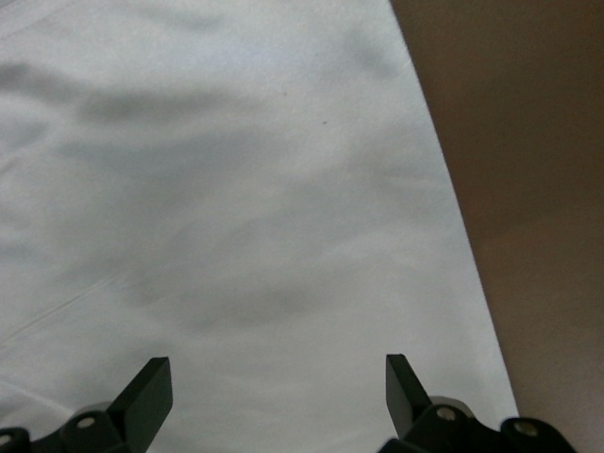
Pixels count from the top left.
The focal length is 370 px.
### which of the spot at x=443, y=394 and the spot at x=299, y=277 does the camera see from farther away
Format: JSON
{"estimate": "spot at x=443, y=394"}

